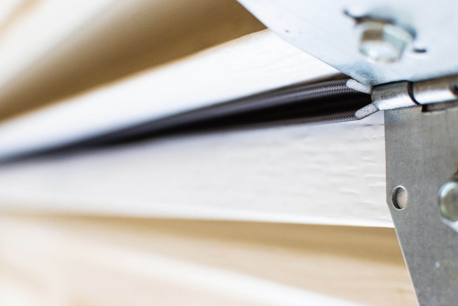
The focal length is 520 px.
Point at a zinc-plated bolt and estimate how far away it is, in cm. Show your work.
Pixel: (383, 41)
Opposite edges: (360, 36), (411, 44)
Size in pixels = √((411 - 360)² + (44 - 36)²) = 52 px
Real size ≈ 1.1 cm
Depth = focal length · real size / size in pixels = 520 · 1.1 / 52 = 11.0 cm
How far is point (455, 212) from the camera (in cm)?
12.2
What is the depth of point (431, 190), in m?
0.13
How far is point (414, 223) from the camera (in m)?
0.13
